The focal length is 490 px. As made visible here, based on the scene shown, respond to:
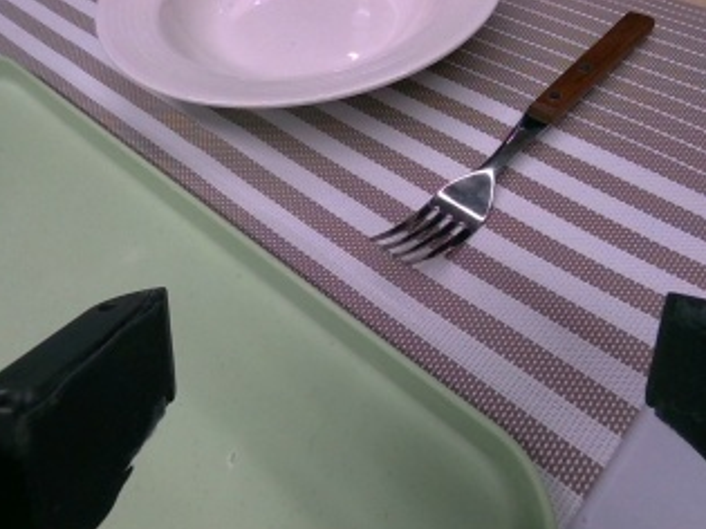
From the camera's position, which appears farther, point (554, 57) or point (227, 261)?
point (554, 57)

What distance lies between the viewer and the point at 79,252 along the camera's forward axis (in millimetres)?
211

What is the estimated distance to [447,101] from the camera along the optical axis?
9.51 inches

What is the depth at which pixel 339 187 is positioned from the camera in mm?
218

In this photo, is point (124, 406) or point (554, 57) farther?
point (554, 57)

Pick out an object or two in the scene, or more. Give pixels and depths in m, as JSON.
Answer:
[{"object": "round glossy white plate", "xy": [290, 43], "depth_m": 0.268}, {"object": "fork", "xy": [514, 144], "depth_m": 0.214}, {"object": "striped woven mat", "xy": [604, 279], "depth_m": 0.181}]

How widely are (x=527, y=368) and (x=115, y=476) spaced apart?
5.26 inches

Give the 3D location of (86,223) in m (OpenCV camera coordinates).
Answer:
(-0.119, -0.019, 0.219)

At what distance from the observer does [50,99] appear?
25.2 centimetres

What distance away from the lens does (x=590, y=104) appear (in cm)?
23.2

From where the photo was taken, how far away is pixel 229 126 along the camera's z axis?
246 mm

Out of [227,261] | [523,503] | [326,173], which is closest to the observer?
[523,503]

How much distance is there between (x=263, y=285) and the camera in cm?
19.1

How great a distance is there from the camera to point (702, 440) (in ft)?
0.252

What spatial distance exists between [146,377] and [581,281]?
0.520ft

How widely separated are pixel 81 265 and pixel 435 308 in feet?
0.487

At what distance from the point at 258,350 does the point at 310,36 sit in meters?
0.182

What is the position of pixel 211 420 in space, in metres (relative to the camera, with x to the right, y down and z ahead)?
(-0.048, 0.053, 0.166)
